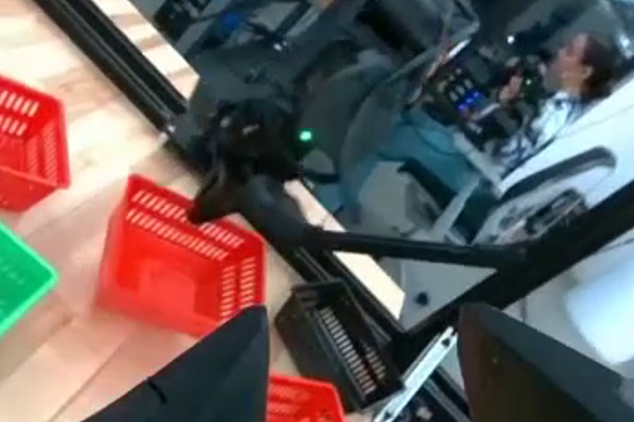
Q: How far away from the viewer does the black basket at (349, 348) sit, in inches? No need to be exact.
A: That's 29 in.
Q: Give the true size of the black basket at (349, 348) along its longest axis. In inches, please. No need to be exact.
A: 6 in end to end.
